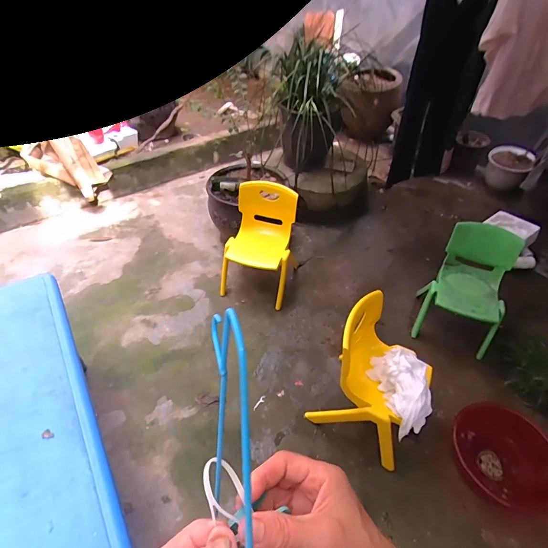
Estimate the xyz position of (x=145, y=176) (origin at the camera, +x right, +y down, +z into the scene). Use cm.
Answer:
(-81.0, -61.2, 221.3)

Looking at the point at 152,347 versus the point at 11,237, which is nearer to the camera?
the point at 152,347

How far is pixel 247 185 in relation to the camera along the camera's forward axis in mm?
1557

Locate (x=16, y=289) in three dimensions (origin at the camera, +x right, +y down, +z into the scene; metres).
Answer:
(-0.836, 0.049, 1.143)

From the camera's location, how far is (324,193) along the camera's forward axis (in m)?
1.918

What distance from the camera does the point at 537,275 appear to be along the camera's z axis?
173.2 cm

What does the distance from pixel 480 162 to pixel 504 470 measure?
156.7cm

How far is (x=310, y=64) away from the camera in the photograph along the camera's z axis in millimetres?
1644

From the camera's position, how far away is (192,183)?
7.468ft

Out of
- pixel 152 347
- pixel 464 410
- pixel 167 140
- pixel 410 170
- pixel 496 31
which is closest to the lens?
pixel 496 31

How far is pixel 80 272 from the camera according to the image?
1778 mm

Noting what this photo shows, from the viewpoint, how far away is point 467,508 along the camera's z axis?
1.189 metres

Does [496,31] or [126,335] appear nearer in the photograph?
[496,31]

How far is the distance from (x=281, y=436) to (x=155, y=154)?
181.4 cm

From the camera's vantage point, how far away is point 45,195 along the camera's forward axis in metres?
1.955

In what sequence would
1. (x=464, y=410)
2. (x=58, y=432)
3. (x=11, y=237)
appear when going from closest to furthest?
(x=58, y=432) < (x=464, y=410) < (x=11, y=237)

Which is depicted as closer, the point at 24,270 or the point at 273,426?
the point at 273,426

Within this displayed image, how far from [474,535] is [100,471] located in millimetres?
1161

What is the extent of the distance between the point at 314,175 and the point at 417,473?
142.4 cm

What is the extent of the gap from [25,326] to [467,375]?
1.625m

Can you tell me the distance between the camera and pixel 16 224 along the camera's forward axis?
6.360 feet

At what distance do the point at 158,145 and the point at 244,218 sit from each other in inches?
47.29

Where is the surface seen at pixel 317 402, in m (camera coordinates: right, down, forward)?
(0.173, 0.508, 1.392)
